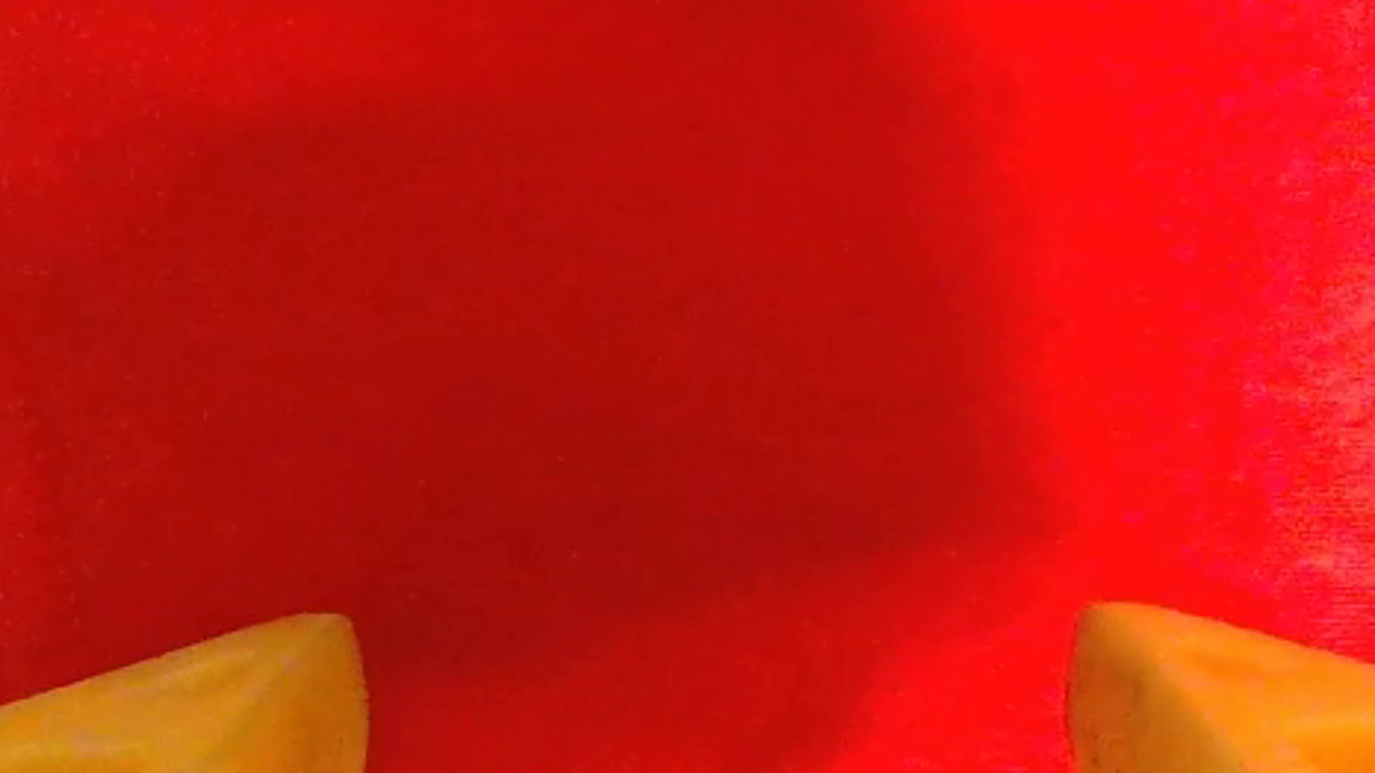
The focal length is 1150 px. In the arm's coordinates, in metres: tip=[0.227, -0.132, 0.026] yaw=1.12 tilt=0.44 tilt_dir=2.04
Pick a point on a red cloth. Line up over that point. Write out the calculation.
Red cloth: pixel (680, 196)
Where the gripper would land: (684, 609)
Error right in the image ≈ 0.001 m
Error up in the image ≈ 0.037 m
Image right, in the arm's axes = (cos(yaw), sin(yaw)) = (cos(1.12), sin(1.12)) = (0.436, 0.900)
Image up, in the arm's axes = (-sin(yaw), cos(yaw)) = (-0.900, 0.436)
Move = error right * image right + error up * image up = 0.001 * (0.436, 0.900) + 0.037 * (-0.900, 0.436) = (-0.033, 0.017) m
Target = tip + move = (0.227, -0.132) + (-0.033, 0.017) = (0.194, -0.115) m
Distance to move = sqrt((-0.033)^2 + 0.017^2) = 0.037 m
Lined up to begin with (within 0.02 m)? 0.037 >= 0.02, so no
